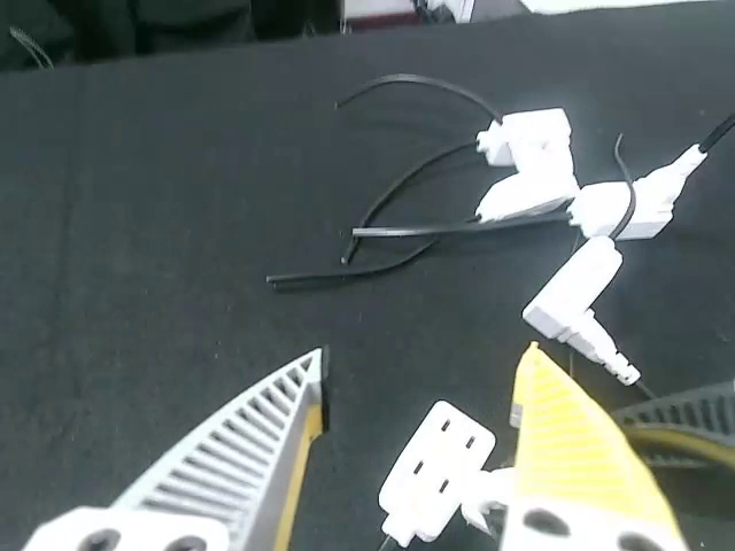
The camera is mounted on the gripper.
nearer the camera? the surface at (456, 22) or the surface at (117, 371)
Answer in JSON.
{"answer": "surface at (117, 371)"}
is the surface at (408, 29) further away than 40 in from cam
Answer in JSON.
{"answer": false}
nearer the camera? the surface at (263, 392) or the surface at (620, 515)
Answer in JSON.
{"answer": "surface at (620, 515)"}
How far back from the lens is the surface at (613, 383) in inches? Answer in JSON.
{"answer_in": 10.0}
The surface at (232, 207): more than 7 in from the lens or not? Answer in JSON.
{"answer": true}
